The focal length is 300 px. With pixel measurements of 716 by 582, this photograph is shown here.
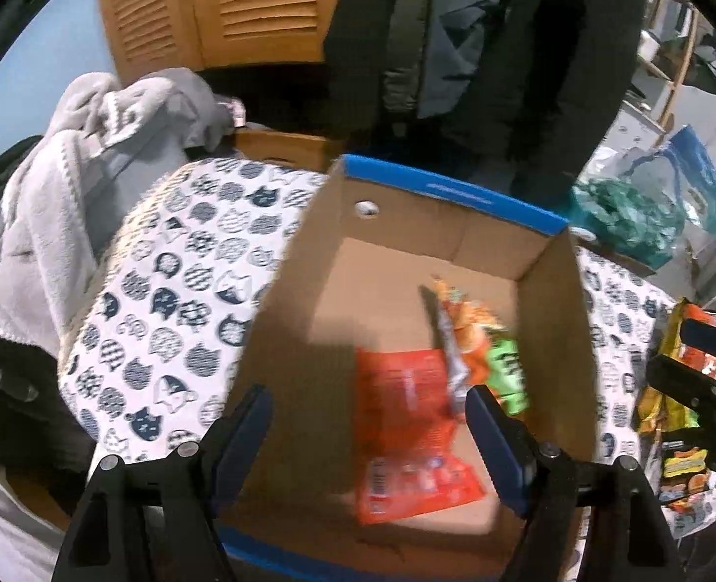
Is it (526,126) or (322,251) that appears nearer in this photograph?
(322,251)

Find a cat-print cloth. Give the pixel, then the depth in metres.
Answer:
(172, 280), 0.312 metres

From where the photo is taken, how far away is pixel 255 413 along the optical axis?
9.1 centimetres

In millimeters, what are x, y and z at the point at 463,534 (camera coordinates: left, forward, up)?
(-91, 189, -211)

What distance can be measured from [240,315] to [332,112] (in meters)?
0.43

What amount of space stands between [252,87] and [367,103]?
1.419 feet

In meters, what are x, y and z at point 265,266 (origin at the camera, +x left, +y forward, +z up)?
(0.104, 0.328, 0.028)

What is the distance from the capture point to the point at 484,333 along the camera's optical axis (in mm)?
222

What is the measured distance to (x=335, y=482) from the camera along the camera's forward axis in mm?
215

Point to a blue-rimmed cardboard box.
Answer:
(449, 191)

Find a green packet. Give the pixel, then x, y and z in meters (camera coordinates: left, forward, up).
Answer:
(508, 374), at (-0.110, 0.195, -0.060)

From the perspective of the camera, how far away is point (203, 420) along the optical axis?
0.802 ft

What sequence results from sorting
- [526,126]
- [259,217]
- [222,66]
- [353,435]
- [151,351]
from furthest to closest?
[222,66], [526,126], [259,217], [151,351], [353,435]

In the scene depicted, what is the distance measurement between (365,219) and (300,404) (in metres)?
0.20

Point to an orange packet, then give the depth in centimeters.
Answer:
[461,320], 23.5 centimeters

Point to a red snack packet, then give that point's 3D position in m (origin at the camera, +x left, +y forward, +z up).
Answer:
[409,428], at (-0.040, 0.213, -0.106)

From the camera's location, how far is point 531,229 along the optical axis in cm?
25.5

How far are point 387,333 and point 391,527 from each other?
183 millimetres

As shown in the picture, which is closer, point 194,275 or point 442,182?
point 442,182

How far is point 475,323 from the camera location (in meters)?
0.23

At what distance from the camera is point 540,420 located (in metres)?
0.20

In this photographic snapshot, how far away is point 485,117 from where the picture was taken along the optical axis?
1.560 feet
